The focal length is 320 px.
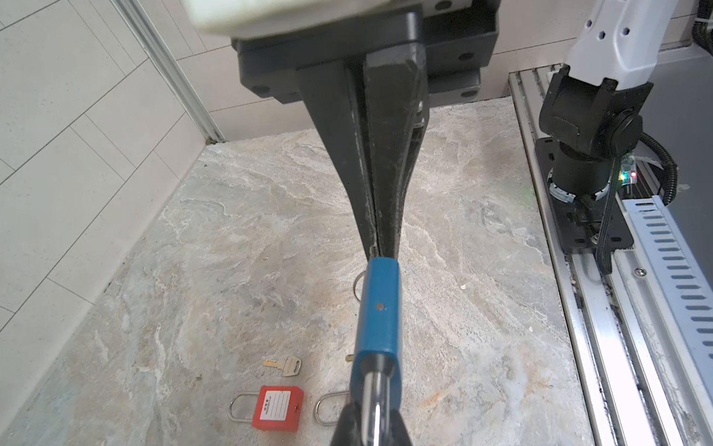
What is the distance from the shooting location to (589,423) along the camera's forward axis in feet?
0.89

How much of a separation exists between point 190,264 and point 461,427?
0.48 m

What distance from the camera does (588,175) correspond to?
374 millimetres

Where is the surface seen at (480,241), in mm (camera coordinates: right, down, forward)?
(166, 25, 420)

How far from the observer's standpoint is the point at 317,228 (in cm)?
52.3

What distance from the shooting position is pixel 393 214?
0.420ft

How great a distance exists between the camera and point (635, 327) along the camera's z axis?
0.995 feet

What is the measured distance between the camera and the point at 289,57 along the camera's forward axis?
0.394 ft

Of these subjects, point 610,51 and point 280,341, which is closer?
point 610,51

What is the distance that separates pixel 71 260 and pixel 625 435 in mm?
791

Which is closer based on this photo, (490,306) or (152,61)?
(490,306)

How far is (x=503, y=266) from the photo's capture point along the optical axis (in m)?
0.39

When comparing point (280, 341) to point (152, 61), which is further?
point (152, 61)

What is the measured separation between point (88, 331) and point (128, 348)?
0.11 metres

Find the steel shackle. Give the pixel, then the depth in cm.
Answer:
[375, 412], 8.0 cm

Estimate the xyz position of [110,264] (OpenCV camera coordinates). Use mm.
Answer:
(-469, 75, 615)

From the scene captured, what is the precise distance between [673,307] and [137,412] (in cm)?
62.2

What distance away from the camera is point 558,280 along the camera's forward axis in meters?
0.36
